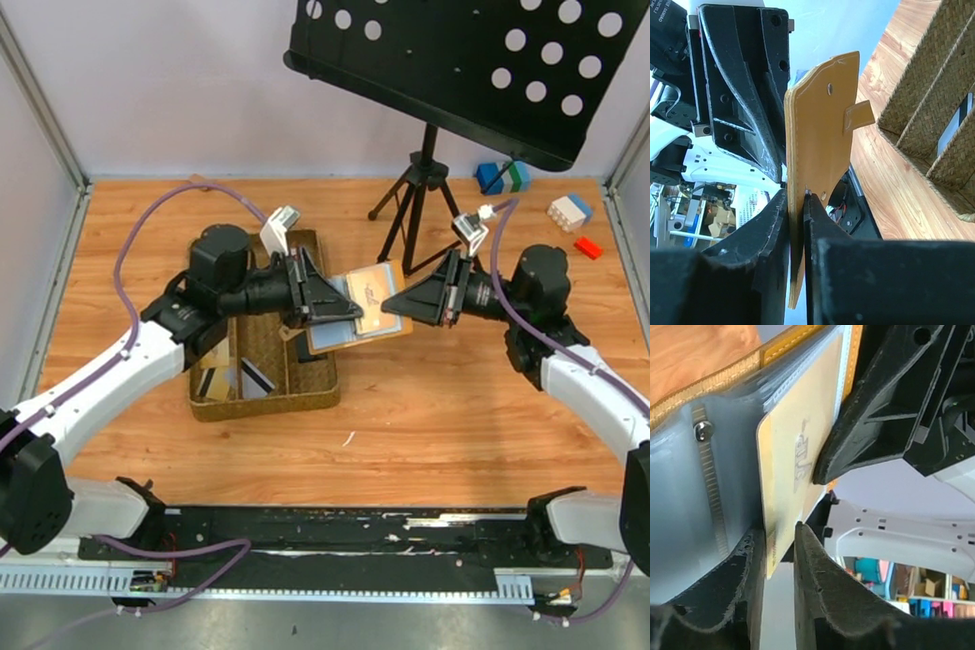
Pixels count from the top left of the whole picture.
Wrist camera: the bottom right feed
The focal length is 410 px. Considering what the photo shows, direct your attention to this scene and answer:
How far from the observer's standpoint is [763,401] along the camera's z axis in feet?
0.348

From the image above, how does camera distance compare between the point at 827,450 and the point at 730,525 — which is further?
the point at 827,450

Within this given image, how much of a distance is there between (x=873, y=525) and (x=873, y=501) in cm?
37.9

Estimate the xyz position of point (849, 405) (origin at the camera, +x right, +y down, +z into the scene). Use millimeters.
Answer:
(15, -35, 174)

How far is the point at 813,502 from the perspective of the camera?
0.608 feet

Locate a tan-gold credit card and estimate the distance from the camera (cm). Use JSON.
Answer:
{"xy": [798, 431], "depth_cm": 13.2}

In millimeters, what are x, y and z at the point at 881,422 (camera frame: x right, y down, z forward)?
(36, -34, 216)

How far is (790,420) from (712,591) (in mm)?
60

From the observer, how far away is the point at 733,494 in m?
0.125

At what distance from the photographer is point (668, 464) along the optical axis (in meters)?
0.098

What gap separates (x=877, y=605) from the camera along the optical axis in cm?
7.6

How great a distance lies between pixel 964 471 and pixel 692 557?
0.962ft

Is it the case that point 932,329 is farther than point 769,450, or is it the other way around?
point 932,329

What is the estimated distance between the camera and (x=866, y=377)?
180 mm

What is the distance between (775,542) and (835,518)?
37.2cm

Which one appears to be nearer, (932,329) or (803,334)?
(803,334)

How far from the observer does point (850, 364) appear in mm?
164

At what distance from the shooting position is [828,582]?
0.090 metres
